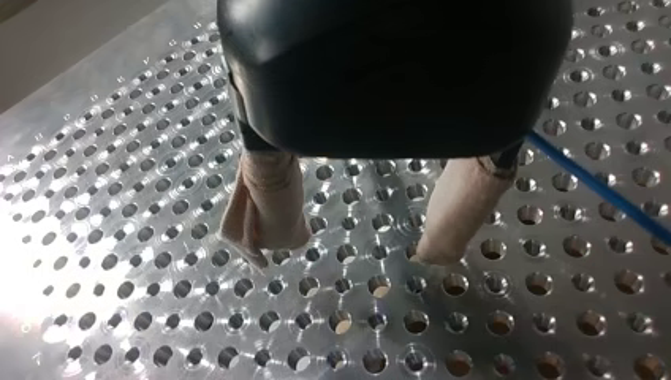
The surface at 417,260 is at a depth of 19.1 cm.
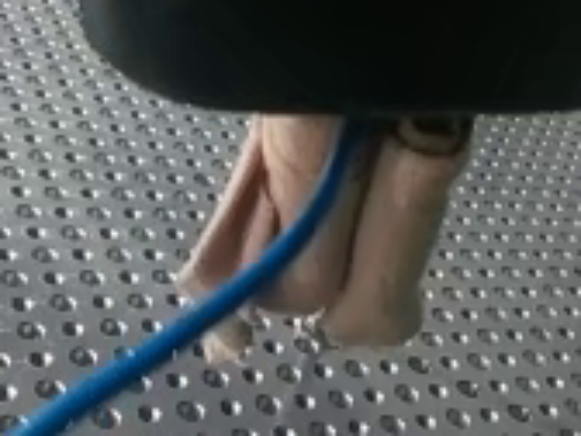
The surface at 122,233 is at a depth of 41.5 cm.
